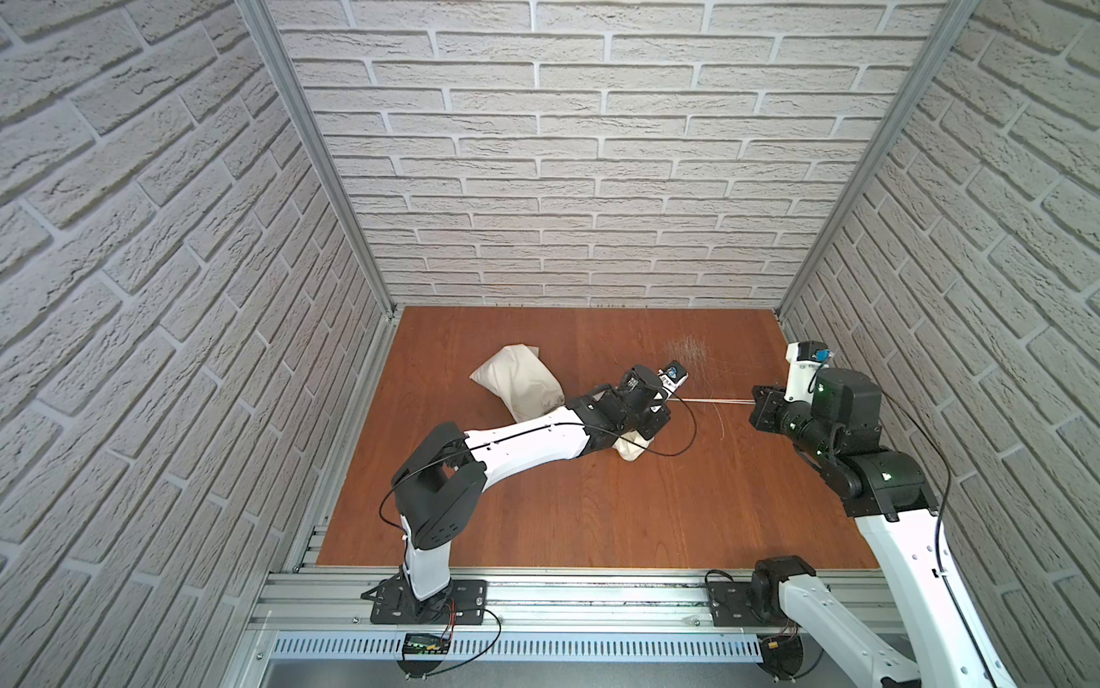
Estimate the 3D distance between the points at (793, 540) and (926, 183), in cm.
72.9
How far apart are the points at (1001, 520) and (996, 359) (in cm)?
24.9
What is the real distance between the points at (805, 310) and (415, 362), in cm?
109.0
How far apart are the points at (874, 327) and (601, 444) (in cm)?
70.9
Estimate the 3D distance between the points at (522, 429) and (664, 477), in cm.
49.4
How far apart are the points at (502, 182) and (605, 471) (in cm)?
70.1
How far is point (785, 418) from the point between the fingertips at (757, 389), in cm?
12.2
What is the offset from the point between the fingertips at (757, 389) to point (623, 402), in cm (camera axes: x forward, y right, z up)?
-6.8, -24.0, -1.4
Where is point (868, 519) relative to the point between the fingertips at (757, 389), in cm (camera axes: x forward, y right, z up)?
-26.1, 0.1, -11.7
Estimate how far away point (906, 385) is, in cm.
82.1
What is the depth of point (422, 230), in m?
1.066
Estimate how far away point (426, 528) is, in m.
0.467
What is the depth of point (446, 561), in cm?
60.0
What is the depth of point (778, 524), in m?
0.850
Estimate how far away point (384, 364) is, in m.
1.110
